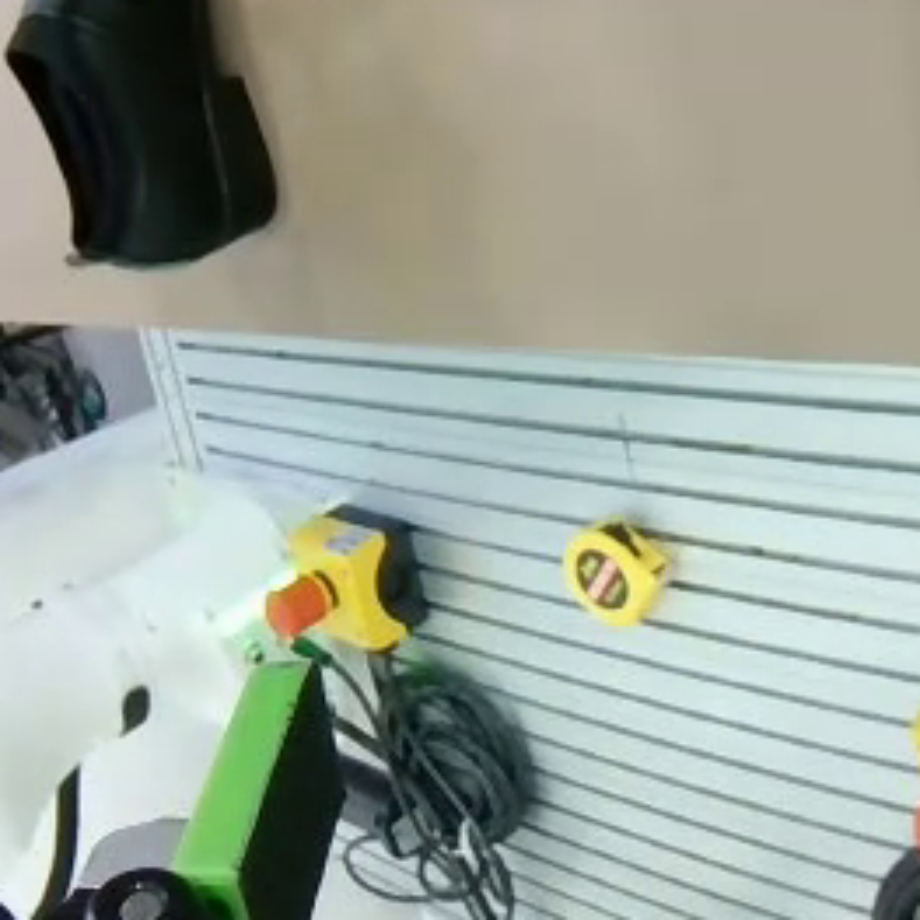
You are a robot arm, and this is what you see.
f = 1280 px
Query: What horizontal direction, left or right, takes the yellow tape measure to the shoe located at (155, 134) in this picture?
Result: Left
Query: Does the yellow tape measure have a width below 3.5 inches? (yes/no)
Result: Yes
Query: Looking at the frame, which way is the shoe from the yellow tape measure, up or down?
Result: Up
